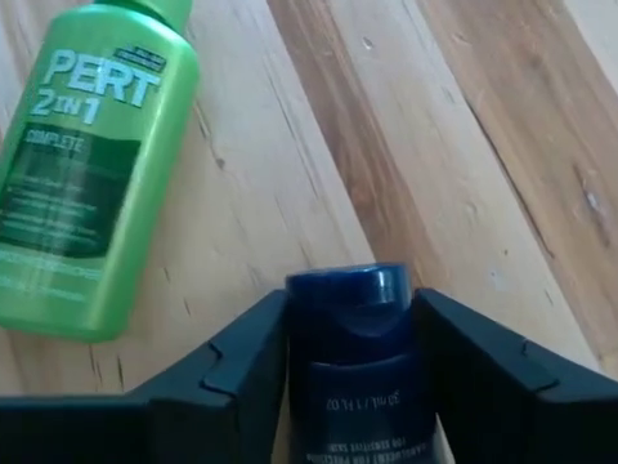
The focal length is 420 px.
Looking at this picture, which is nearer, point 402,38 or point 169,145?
point 169,145

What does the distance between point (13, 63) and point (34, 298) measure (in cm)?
7.7

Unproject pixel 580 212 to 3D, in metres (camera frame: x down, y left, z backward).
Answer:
(-0.005, -0.074, -0.111)

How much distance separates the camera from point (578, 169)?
4.47 inches

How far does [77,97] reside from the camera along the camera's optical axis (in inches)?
3.67

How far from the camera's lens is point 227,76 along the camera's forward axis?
119mm

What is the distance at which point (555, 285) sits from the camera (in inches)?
4.23

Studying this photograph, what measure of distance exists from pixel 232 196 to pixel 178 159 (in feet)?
0.061

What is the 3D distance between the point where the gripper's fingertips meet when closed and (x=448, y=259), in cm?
2.6

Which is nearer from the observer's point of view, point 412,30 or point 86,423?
point 86,423

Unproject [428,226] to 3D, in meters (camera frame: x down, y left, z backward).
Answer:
(-0.002, -0.032, -0.111)

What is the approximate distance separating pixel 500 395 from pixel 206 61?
111mm

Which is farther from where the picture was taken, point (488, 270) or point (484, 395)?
point (488, 270)

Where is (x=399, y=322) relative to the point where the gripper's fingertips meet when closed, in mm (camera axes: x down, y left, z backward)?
(1, -6, 23)

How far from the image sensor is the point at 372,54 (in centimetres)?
12.0

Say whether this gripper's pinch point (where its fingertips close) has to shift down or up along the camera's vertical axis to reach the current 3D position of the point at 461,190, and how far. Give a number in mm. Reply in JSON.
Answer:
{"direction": "up", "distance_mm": 30}

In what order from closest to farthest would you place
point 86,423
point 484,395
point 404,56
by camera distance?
1. point 86,423
2. point 484,395
3. point 404,56

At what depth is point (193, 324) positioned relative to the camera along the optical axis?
106 mm

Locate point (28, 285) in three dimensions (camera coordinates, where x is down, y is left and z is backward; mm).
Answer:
(11, 57, -85)

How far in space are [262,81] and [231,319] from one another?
0.067 m

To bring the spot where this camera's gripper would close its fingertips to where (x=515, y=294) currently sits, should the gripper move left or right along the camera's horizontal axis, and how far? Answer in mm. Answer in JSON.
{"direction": "right", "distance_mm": 41}

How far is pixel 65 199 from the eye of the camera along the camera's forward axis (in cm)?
8.8

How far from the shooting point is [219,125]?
11.7 centimetres

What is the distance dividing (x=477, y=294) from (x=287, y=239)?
0.169 feet

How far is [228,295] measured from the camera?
10.8 cm

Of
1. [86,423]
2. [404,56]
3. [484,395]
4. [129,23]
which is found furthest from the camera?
[404,56]

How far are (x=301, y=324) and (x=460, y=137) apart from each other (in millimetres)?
69
